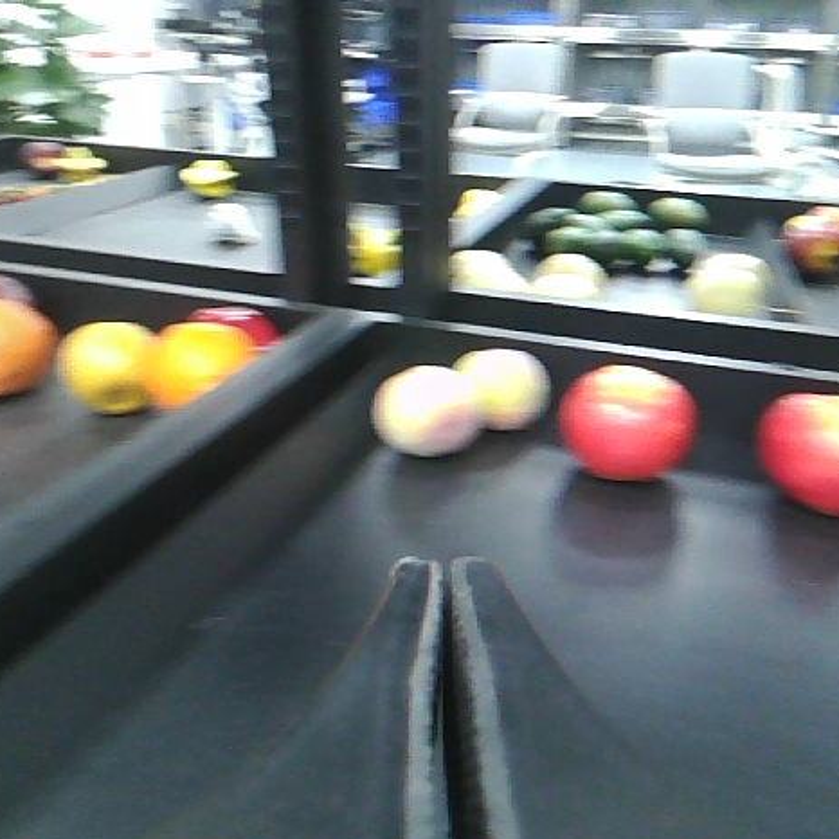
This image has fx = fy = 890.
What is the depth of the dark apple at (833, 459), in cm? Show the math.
True size ≈ 9.2 cm
Opposite edges: (830, 513), (838, 395)
Apparent size = sqrt((838 - 830)^2 + (513 - 395)^2) = 118 px
Distance from the camera = focal length * true size / apparent size = 890 * 9.2 / 118 = 69.4 cm
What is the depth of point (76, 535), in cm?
51.4
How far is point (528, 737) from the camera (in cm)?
7.5
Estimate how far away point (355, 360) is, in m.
0.852
